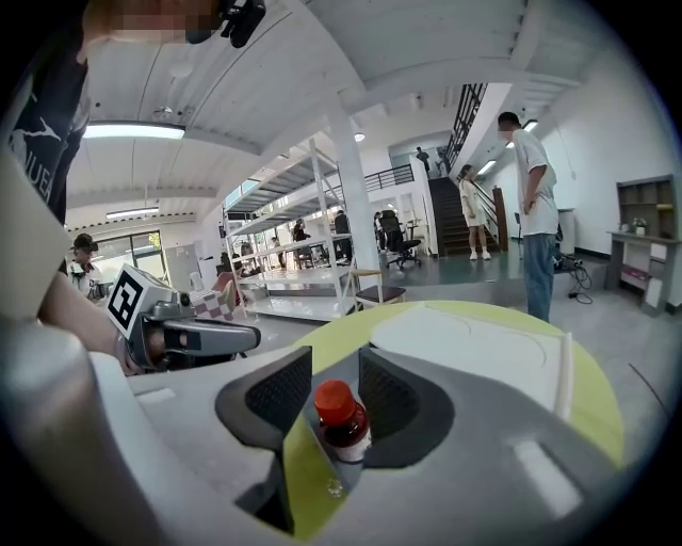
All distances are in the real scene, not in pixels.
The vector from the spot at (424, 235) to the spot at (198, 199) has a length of 5.88 metres.
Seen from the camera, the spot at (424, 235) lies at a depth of 3.51 metres.
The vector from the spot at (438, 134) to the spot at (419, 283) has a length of 7.20 metres.
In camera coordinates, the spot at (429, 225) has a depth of 3.12 metres.
